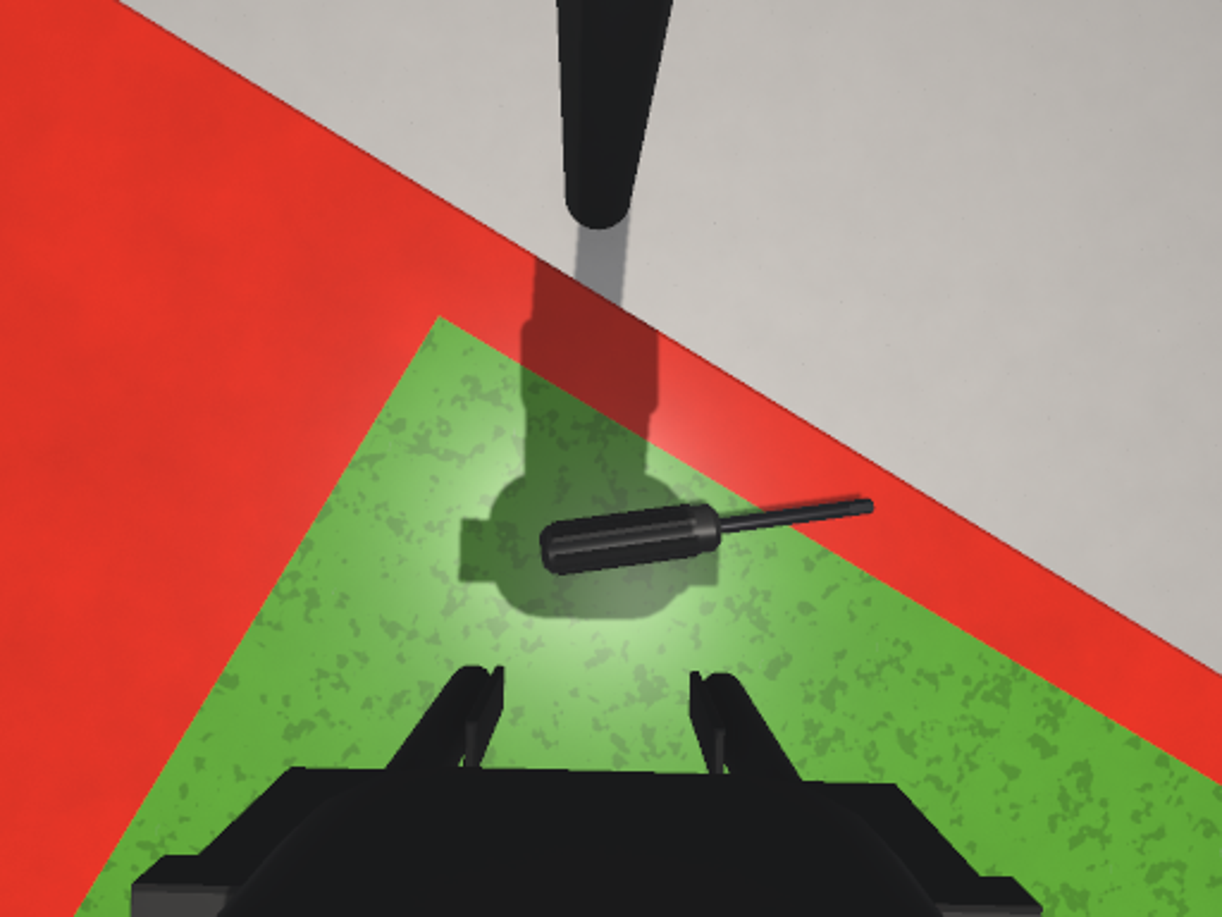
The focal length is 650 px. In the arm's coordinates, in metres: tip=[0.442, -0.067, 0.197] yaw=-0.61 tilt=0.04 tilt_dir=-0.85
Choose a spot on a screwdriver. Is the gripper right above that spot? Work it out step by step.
Screwdriver: pixel (664, 533)
Spot straight below the gripper: (589, 602)
Offset right in the image ≈ 0.027 m
Offset up in the image ≈ 0.031 m
Image right, in the arm's axes = (cos(yaw), sin(yaw)) = (cos(-0.61), sin(-0.61)) = (0.820, -0.573)
Image up, in the arm's axes = (-sin(yaw), cos(yaw)) = (0.573, 0.820)
Move = offset right * image right + offset up * image up = 0.027 * (0.820, -0.573) + 0.031 * (0.573, 0.820) = (0.040, 0.010) m
Goal = tip + move = (0.442, -0.067) + (0.040, 0.010) = (0.482, -0.057) m
Distance to move = sqrt(0.040^2 + 0.010^2) = 0.041 m
Lined up (within 0.02 m)? 0.041 >= 0.02, so no
